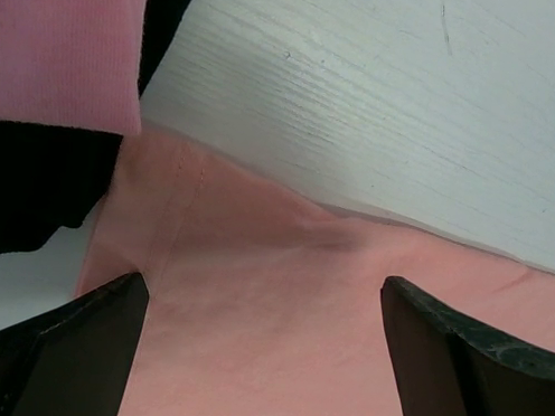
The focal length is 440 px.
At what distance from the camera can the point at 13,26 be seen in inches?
2.92

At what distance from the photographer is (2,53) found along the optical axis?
0.250 feet

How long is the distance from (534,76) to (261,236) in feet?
0.379

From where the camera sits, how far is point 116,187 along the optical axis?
0.136m

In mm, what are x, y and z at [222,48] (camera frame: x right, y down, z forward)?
(-16, -46, 130)

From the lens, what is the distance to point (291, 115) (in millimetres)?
144

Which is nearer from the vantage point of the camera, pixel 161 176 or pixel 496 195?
pixel 161 176

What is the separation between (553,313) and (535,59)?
129 millimetres

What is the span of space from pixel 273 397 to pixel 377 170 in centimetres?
10.9

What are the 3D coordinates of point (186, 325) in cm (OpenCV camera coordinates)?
(-3.4, 4.5, 16.4)

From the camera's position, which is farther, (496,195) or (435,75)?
(496,195)

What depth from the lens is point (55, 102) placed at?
0.083 m

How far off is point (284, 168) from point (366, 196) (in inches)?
1.35

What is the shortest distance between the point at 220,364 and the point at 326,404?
6.0 cm

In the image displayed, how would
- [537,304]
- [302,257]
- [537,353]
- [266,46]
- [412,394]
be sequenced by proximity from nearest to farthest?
1. [537,353]
2. [412,394]
3. [266,46]
4. [302,257]
5. [537,304]

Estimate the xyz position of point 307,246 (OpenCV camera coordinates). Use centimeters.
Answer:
(1.1, 1.4, 16.3)

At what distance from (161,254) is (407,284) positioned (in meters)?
0.081

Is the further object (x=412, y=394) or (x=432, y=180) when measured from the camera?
(x=432, y=180)

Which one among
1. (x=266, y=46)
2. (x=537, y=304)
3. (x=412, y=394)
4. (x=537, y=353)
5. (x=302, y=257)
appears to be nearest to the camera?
(x=537, y=353)

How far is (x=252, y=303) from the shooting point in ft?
0.548

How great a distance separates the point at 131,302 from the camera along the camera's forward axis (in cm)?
13.7

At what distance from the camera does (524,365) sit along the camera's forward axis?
72 millimetres

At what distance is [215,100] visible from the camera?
0.136m
